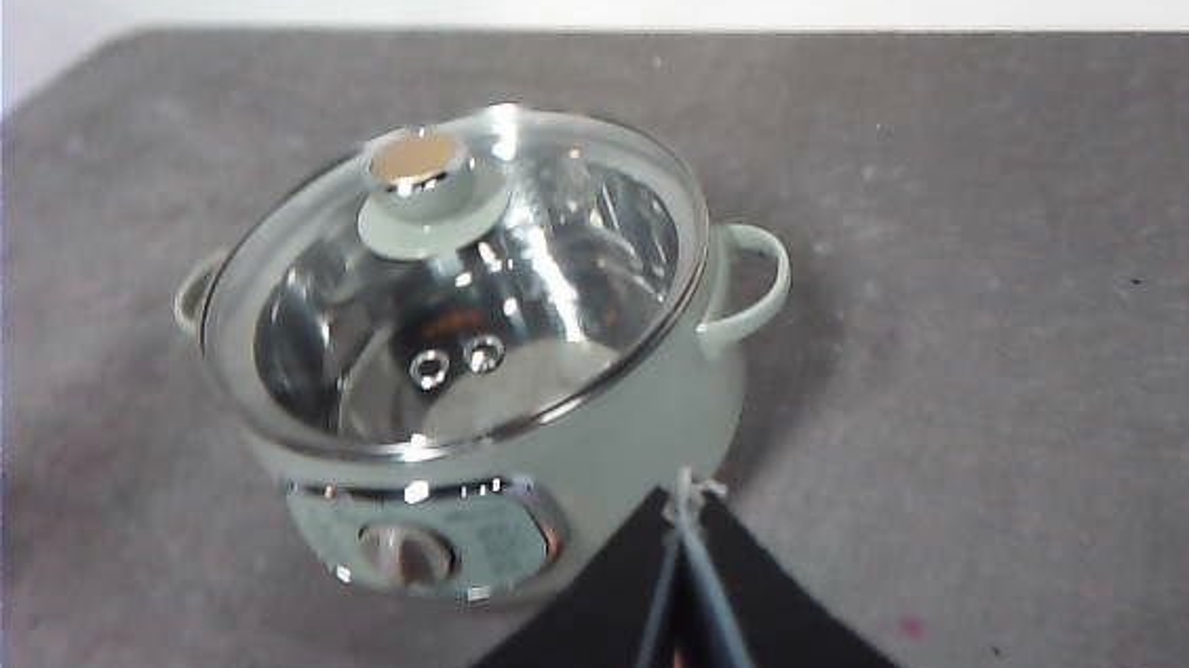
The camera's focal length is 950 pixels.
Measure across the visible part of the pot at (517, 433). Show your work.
True size: about 22.7 cm
Edges: (287, 495), (698, 185)
Size in pixels = sqrt((698 - 287)^2 + (495 - 185)^2) = 515 px
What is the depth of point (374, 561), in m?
0.399
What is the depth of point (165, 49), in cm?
95.3
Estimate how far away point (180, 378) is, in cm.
61.3
